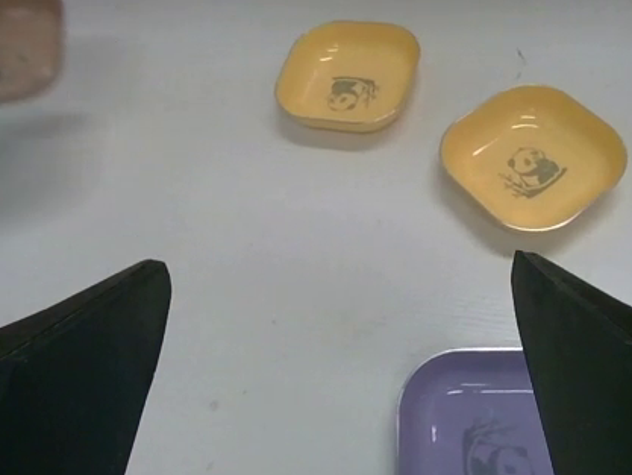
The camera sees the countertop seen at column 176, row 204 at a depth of 616 mm.
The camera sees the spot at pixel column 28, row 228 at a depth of 645 mm.
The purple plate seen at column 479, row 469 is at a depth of 429 mm.
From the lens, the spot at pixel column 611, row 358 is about 89 mm away.
